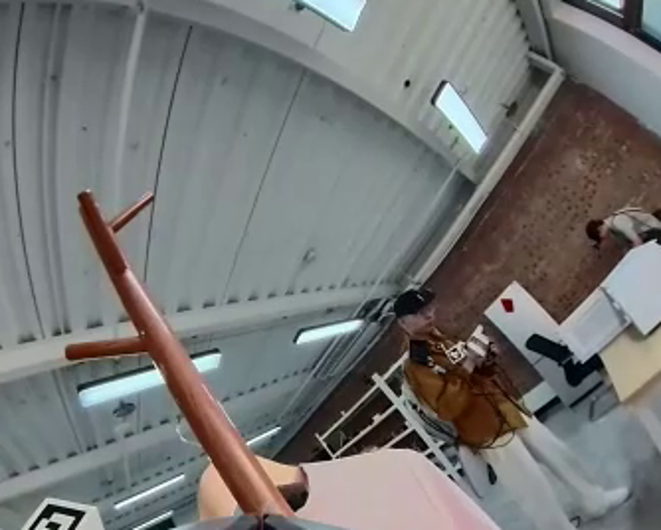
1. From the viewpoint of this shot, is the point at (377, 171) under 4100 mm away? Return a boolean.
true
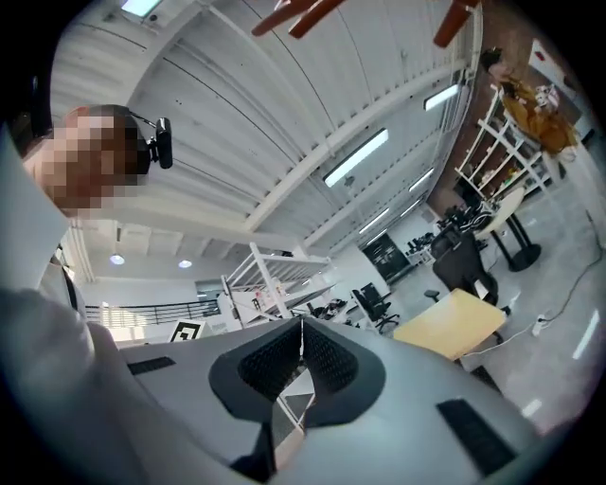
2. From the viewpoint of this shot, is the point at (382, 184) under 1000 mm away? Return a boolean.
false
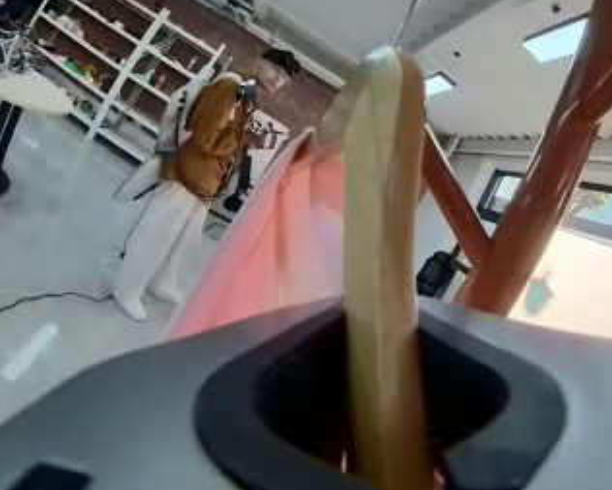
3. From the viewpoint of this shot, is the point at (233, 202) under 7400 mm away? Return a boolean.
true
